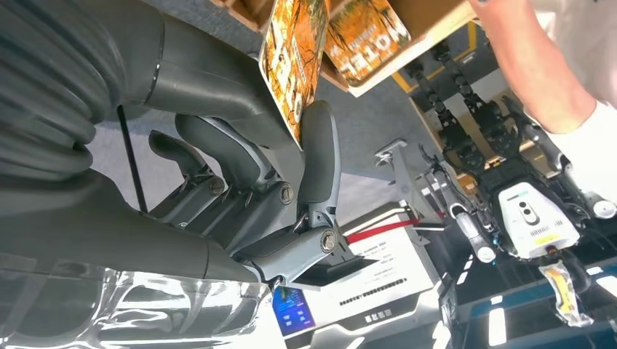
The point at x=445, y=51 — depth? approx. 2036 mm
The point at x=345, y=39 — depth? approx. 228 mm
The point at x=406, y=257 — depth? approx. 7355 mm
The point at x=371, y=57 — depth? approx. 227 mm
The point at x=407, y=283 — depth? approx. 7267 mm
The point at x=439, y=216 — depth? approx. 3218 mm
